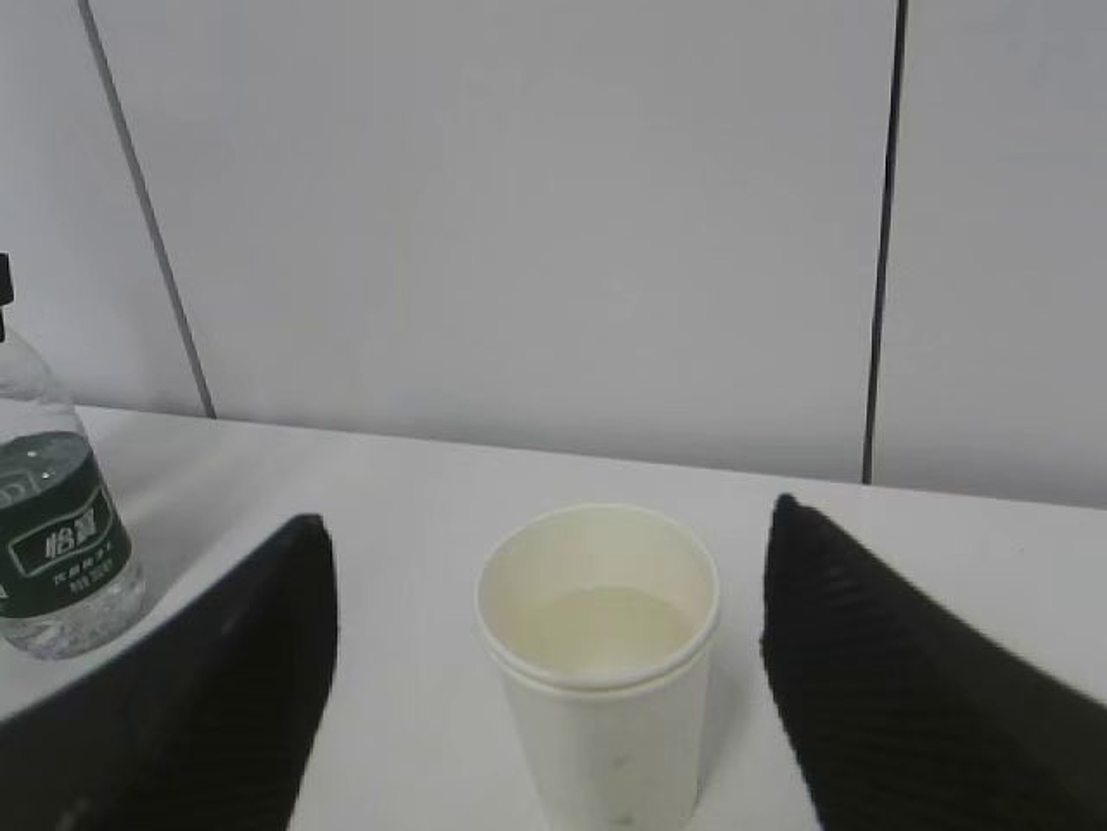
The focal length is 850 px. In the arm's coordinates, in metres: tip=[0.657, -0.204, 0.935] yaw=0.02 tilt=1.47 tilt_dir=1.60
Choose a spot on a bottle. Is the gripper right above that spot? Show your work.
Bottle: pixel (71, 575)
Spot straight below the gripper: below the picture
Offset right in the picture ≈ -0.210 m
Offset up in the picture ≈ 0.185 m
Picture right, in the arm's axes = (cos(yaw), sin(yaw)) = (cos(0.02), sin(0.02)) = (1.000, 0.020)
Picture up, in the arm's axes = (-sin(yaw), cos(yaw)) = (-0.020, 1.000)
Move = offset right × picture right + offset up × picture up = -0.210 × (1.000, 0.020) + 0.185 × (-0.020, 1.000) = (-0.214, 0.181) m
New position = tip + move = (0.657, -0.204) + (-0.214, 0.181) = (0.443, -0.023) m
Distance to move = √((-0.214)² + 0.181²) = 0.280 m
Lined up (within 0.02 m)? 0.280 ≥ 0.02, so no
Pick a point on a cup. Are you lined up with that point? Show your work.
Cup: pixel (597, 598)
Spot straight below the gripper: below the picture
Offset right in the picture ≈ 0.009 m
Offset up in the picture ≈ 0.126 m
Picture right, in the arm's axes = (cos(yaw), sin(yaw)) = (cos(0.02), sin(0.02)) = (1.000, 0.020)
Picture up, in the arm's axes = (-sin(yaw), cos(yaw)) = (-0.020, 1.000)
Move = offset right × picture right + offset up × picture up = 0.009 × (1.000, 0.020) + 0.126 × (-0.020, 1.000) = (0.006, 0.126) m
New position = tip + move = (0.657, -0.204) + (0.006, 0.126) = (0.663, -0.078) m
Distance to move = √(0.006² + 0.126²) = 0.126 m
Lined up (within 0.02 m)? 0.126 ≥ 0.02, so no
